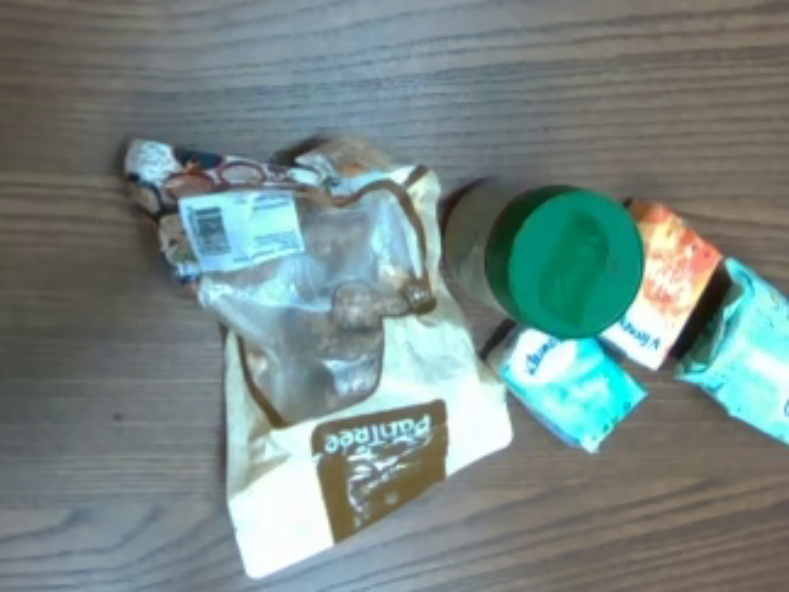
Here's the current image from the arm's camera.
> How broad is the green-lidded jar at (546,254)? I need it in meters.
0.061 meters.
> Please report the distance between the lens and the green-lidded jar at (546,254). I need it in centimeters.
33.7 centimeters.
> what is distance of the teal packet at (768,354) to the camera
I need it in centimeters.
43.7 centimeters.
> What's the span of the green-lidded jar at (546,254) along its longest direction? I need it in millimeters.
98 millimeters.
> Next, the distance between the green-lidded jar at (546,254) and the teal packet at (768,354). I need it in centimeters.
18.7 centimeters.
